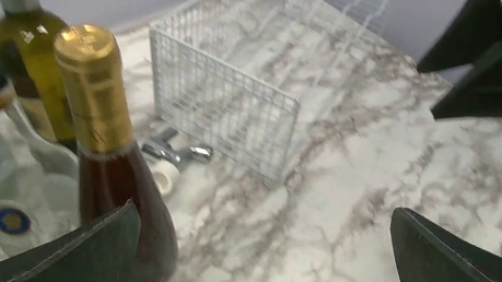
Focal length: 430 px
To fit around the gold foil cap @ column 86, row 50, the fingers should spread 26mm.
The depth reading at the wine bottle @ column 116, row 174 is 259mm.
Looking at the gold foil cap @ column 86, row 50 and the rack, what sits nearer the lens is the gold foil cap.
